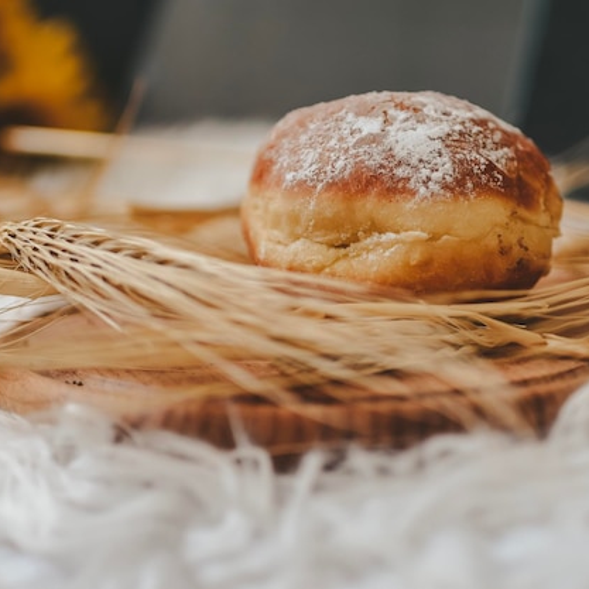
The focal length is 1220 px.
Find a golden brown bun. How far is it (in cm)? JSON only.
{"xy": [403, 194], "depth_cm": 33.6}
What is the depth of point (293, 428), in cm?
29.4
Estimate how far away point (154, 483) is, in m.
0.290
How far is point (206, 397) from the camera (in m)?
0.295
